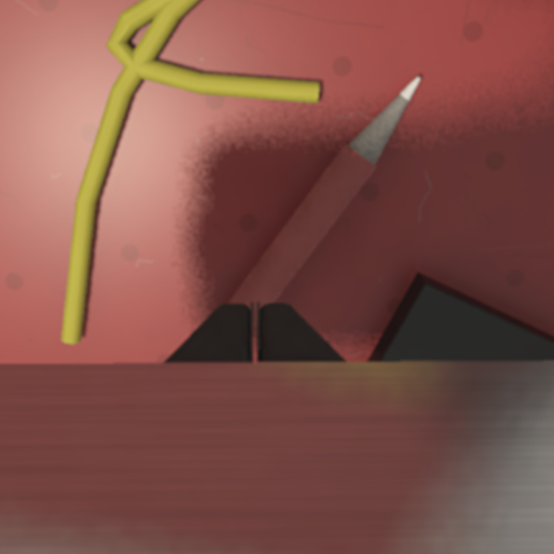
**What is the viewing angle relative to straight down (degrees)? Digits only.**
19

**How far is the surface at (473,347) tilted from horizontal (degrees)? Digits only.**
0

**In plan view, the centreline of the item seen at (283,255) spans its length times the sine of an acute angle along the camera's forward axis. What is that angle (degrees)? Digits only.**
54

